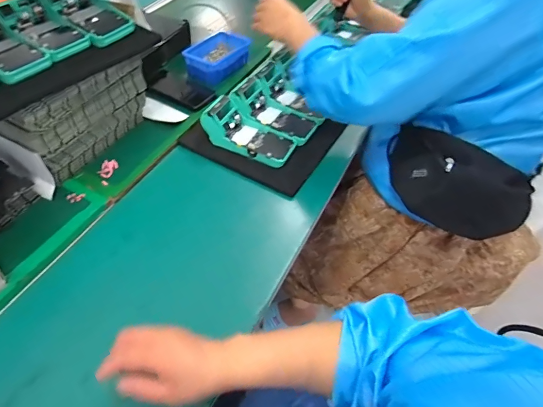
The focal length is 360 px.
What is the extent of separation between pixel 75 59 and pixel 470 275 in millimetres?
868

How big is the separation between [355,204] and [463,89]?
0.315 meters

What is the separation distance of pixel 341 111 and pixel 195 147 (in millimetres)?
262

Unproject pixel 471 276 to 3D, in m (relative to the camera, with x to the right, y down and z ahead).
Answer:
(0.412, 0.154, 0.835)

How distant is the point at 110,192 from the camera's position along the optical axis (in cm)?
57.1

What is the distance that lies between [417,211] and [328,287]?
14.01 inches

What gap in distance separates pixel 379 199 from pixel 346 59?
13.41 inches

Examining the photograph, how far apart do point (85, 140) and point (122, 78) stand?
0.400 feet

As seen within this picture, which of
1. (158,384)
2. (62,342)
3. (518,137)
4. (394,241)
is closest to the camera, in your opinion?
(158,384)

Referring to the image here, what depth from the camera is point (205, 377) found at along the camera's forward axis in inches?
13.76

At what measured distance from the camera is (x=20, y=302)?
42.5 centimetres

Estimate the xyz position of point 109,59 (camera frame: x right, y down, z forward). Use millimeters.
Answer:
(-264, -234, 551)

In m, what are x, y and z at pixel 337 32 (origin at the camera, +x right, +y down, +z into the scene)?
(0.164, -0.453, 0.995)

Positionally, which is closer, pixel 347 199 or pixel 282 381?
pixel 282 381

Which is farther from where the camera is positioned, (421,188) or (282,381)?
(421,188)

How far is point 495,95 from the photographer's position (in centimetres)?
60.5

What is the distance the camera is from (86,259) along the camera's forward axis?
49.4 centimetres

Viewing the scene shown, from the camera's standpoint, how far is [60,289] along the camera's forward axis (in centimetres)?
46.2

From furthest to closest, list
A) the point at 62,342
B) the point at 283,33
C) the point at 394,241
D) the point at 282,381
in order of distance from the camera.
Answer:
the point at 394,241 → the point at 283,33 → the point at 62,342 → the point at 282,381

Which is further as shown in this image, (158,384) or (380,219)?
(380,219)

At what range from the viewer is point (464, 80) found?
0.597 metres

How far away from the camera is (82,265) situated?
19.22 inches

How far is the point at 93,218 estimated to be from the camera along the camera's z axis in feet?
1.754
